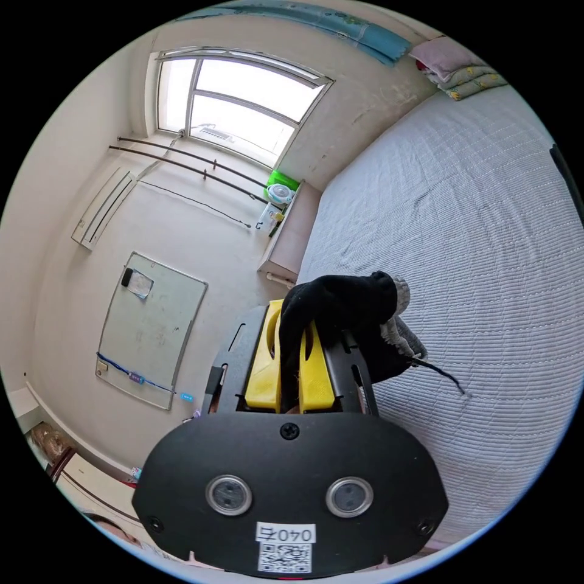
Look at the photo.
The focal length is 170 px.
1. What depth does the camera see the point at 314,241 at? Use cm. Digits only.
154
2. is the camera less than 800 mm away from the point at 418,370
Yes
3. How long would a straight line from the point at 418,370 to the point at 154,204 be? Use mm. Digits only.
2829
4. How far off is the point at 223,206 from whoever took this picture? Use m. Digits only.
1.89
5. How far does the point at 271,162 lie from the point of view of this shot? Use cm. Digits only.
204
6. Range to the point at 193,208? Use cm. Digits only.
176
